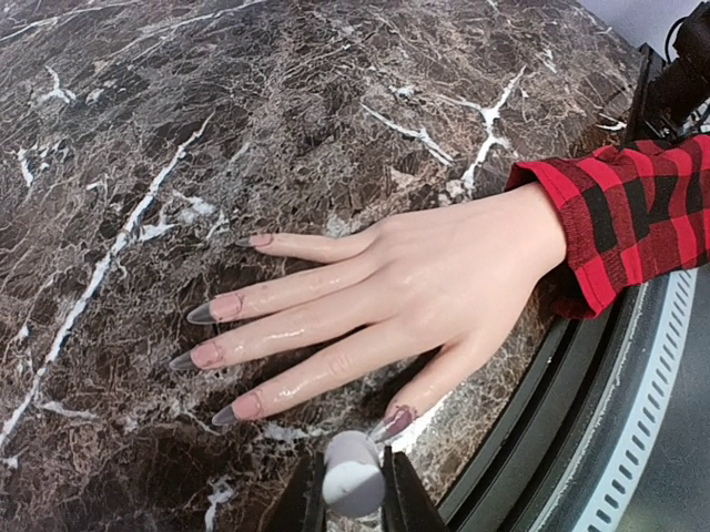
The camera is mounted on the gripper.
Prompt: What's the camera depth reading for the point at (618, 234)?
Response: That's 18.7 cm.

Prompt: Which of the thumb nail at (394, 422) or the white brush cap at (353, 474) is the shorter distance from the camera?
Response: The white brush cap is in front.

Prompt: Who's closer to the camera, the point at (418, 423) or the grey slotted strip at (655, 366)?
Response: The point at (418, 423), by the look of it.

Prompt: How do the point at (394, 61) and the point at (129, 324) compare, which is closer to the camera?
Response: Going with the point at (129, 324).

